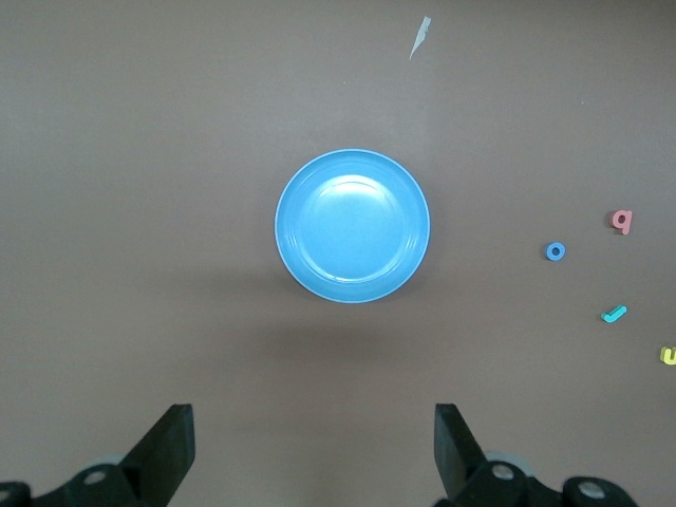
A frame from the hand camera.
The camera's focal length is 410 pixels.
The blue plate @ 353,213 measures 19.7cm across.
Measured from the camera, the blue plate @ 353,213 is 54.0cm away.
